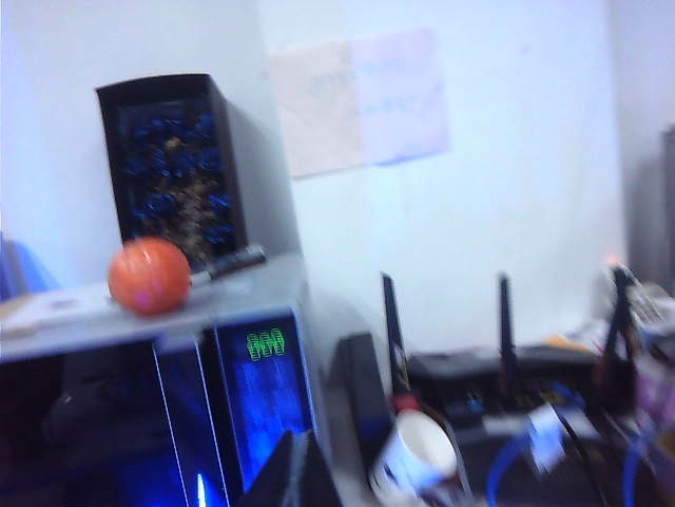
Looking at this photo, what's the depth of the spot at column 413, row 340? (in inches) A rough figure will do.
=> 36 inches
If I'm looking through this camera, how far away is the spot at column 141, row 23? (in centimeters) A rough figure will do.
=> 97 centimeters
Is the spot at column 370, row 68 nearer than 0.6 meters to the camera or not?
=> no
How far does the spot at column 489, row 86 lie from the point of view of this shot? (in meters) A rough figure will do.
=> 0.86 meters
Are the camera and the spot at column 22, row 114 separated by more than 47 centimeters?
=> yes
